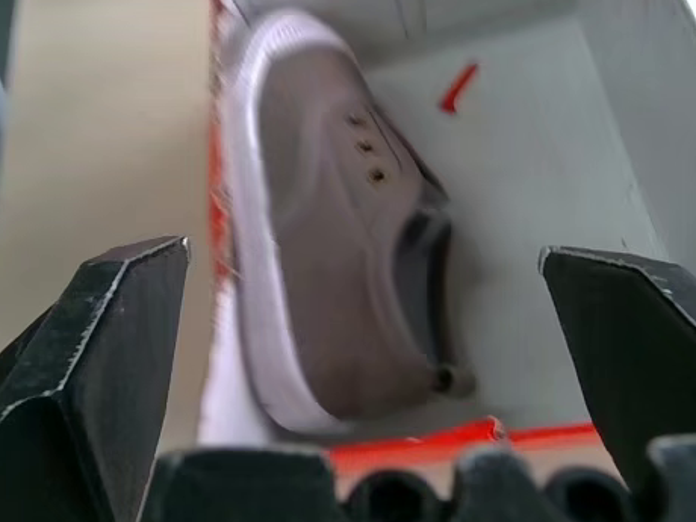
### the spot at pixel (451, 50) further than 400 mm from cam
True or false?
False.

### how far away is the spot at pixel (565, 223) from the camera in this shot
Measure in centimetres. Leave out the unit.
22.2

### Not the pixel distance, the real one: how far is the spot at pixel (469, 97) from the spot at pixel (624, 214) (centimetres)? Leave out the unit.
7.8

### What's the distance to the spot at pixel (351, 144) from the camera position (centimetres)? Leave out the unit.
20.2

